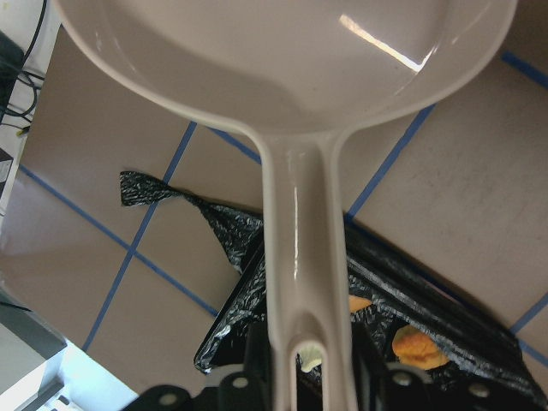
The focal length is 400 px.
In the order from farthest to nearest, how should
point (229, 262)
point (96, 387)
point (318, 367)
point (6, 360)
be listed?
point (96, 387), point (6, 360), point (229, 262), point (318, 367)

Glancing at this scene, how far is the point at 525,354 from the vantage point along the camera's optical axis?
1.568 ft

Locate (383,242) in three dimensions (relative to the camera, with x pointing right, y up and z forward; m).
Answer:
(0.133, -0.044, 0.493)

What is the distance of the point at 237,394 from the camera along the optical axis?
0.105 metres

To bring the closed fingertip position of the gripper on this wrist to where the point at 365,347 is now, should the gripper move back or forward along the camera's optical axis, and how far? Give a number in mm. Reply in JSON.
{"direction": "back", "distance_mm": 31}

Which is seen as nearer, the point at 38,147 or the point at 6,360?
the point at 38,147

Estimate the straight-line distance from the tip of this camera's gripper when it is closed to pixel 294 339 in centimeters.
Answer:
2.5

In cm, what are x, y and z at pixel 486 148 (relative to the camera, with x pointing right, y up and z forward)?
(23.0, 6.4, 43.3)

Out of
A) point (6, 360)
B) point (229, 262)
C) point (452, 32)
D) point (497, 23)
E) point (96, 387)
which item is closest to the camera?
point (497, 23)

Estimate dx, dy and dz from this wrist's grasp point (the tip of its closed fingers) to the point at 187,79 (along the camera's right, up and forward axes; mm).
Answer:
(-59, 125, 50)

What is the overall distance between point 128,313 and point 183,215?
21.3 centimetres

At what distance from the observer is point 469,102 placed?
0.427 m

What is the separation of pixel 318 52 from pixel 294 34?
0.65 inches

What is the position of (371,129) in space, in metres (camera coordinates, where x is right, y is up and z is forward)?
(0.111, 0.090, 0.463)

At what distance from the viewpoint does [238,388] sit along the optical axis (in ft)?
0.356

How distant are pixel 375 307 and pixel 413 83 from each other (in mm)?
316

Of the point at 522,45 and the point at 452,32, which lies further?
the point at 522,45

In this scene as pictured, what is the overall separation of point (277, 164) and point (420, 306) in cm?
34.7

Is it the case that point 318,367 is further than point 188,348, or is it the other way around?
point 188,348

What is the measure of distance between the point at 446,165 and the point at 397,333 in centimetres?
20.6

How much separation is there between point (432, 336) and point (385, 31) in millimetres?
341

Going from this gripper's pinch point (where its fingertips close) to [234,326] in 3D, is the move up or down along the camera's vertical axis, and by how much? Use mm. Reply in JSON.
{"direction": "down", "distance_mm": 84}

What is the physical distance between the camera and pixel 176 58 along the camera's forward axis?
0.698 feet

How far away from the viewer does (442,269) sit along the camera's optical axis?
0.480 meters

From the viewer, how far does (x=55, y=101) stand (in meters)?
0.581

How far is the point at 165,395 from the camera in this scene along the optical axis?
0.105 meters

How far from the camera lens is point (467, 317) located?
457 millimetres
